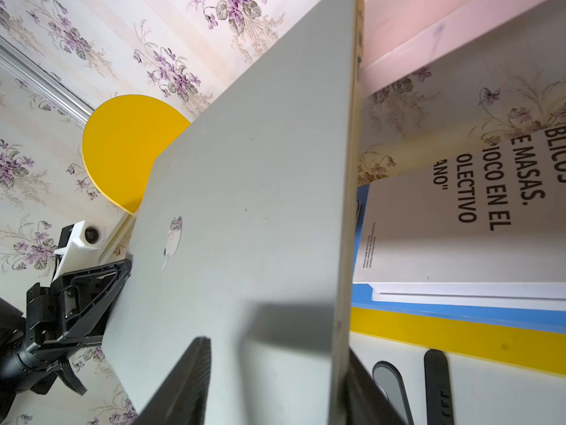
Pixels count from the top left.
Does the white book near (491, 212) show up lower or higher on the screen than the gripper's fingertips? higher
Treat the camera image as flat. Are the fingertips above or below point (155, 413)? above
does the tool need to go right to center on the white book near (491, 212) yes
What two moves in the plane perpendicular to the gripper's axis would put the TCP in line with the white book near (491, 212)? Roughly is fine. 22 cm to the right; 3 cm down
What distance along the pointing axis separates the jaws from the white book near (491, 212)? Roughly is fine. 16 cm
